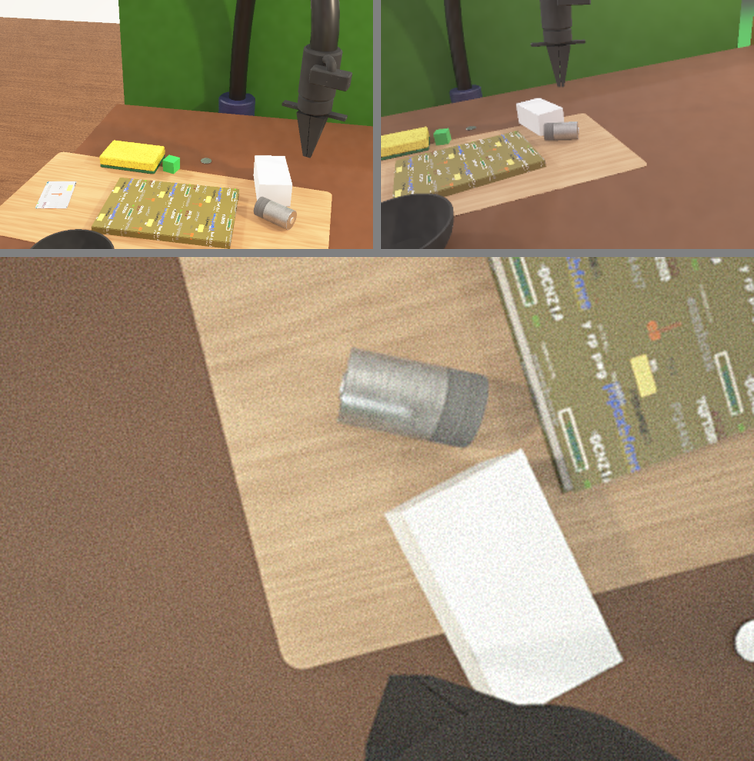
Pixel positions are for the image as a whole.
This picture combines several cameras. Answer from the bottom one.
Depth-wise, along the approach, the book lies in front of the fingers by 0.058m.
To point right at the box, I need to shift 0.044m to the right and 0.031m up.
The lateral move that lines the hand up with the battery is 0.007m to the right.
